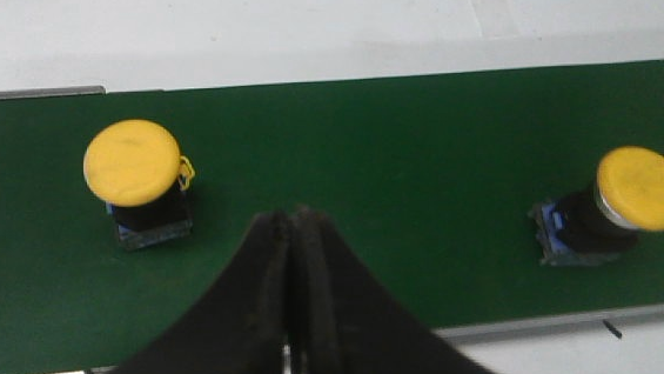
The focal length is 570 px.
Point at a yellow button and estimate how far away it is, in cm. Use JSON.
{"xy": [631, 171], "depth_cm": 25.6}
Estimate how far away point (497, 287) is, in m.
0.29
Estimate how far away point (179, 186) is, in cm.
26.1
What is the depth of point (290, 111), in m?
0.33
